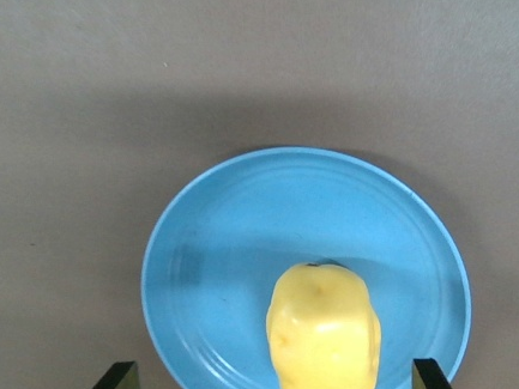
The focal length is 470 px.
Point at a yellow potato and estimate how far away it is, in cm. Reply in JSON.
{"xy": [324, 332], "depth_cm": 24.5}
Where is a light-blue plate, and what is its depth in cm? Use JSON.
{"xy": [276, 208], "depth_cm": 28.1}
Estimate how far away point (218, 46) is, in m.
0.267
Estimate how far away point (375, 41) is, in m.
0.253
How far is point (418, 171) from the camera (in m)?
0.268
